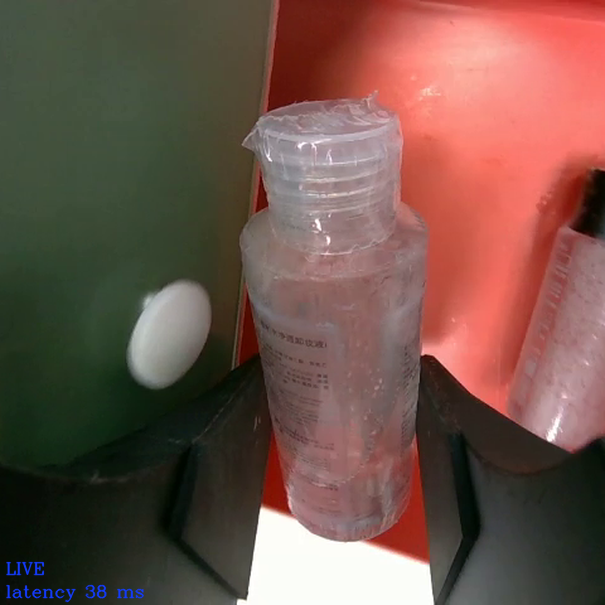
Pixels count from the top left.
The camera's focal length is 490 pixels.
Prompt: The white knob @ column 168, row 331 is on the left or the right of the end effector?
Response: left

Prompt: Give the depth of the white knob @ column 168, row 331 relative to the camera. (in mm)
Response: 97

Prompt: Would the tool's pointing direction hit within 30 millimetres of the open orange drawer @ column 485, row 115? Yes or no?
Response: No

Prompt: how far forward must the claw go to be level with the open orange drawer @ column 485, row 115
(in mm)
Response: 76

